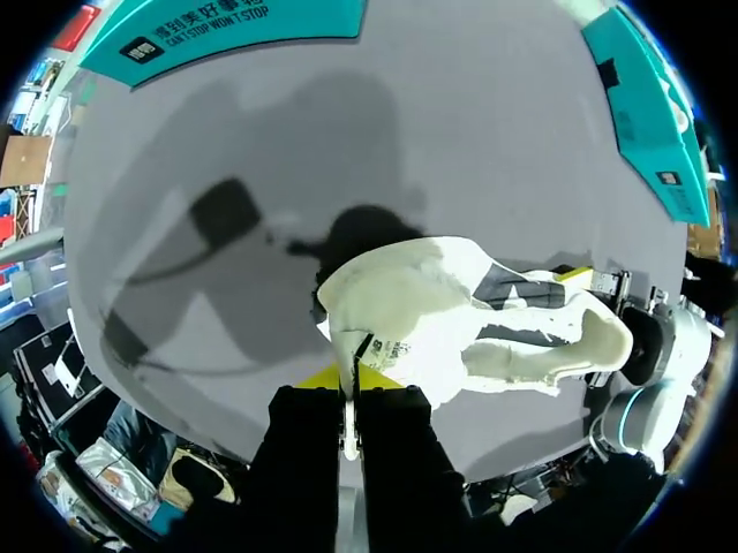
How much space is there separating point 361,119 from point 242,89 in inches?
5.39

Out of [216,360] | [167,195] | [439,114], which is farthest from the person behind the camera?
[216,360]

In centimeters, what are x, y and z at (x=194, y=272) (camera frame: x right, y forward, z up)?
(-18.2, 22.3, 0.4)

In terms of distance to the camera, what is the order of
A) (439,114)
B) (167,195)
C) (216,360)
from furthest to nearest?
(216,360)
(167,195)
(439,114)

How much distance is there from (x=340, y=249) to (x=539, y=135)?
0.250 metres

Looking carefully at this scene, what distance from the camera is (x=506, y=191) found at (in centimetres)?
19.6

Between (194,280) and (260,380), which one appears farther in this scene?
(260,380)

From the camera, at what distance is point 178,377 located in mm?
258

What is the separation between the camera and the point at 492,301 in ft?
0.633

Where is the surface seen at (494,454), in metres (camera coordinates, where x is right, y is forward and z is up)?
(0.221, 0.278, -0.297)

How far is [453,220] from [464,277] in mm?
51

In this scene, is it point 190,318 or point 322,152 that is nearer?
point 322,152

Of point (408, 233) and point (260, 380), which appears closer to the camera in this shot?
point (408, 233)

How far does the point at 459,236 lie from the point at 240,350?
0.256 meters

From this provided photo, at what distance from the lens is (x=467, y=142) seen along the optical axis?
188 mm

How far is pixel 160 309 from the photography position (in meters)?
0.235

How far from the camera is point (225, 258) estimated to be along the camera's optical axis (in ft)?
0.717

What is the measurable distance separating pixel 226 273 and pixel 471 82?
0.320m

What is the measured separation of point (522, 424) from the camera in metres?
0.262

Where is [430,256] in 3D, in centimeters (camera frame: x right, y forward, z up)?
(5.7, 19.4, 1.6)

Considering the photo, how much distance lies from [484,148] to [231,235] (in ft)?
0.851

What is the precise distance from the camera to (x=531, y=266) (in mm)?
211

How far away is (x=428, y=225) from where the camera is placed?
0.207 metres
